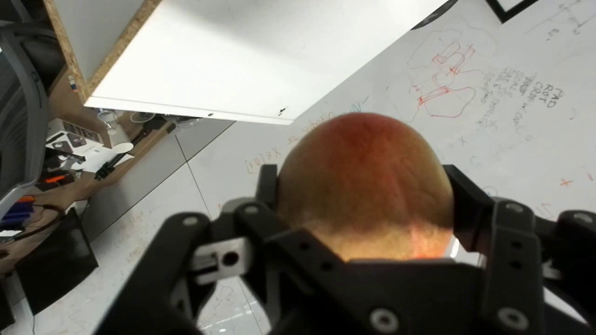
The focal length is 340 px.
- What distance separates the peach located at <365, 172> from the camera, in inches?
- 5.2 in
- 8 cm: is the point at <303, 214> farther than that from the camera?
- yes
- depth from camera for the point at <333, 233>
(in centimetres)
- 12.8 cm
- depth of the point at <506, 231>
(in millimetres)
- 99 mm
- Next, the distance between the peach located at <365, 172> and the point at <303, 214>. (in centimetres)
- 2.9 cm
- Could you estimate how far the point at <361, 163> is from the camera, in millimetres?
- 134 mm
